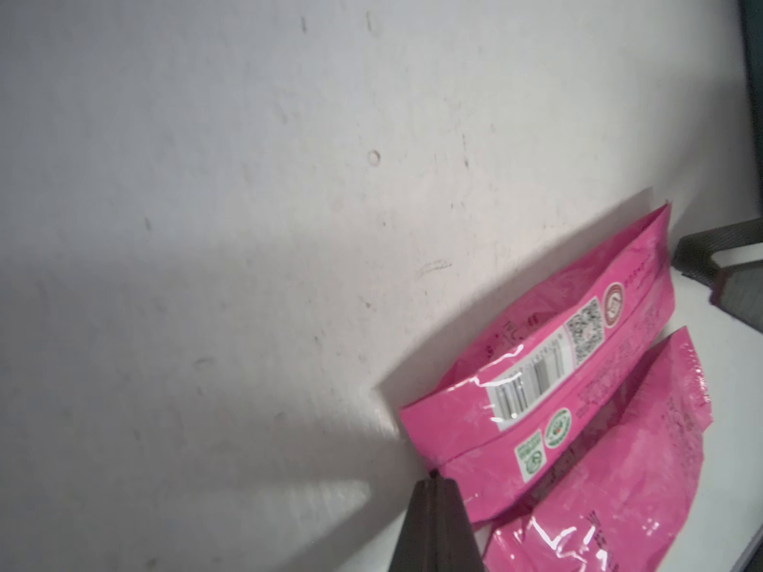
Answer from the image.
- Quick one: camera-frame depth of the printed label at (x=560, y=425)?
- 11.7 centimeters
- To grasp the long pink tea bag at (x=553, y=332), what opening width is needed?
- 3.6 centimeters
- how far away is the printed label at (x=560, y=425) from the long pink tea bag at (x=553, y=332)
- 3.6 centimeters
